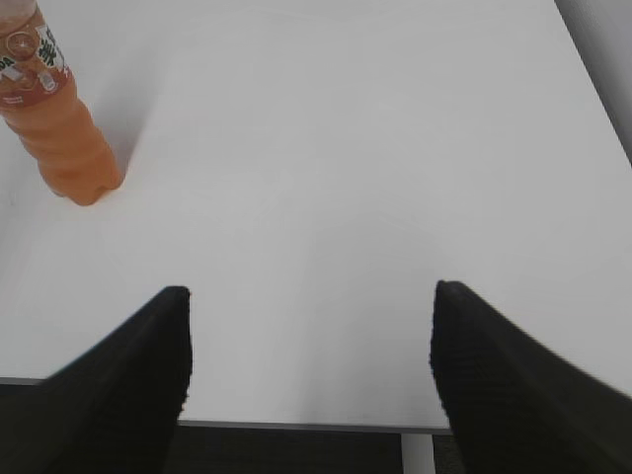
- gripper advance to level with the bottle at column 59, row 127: 27.2 centimetres
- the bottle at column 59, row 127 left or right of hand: left
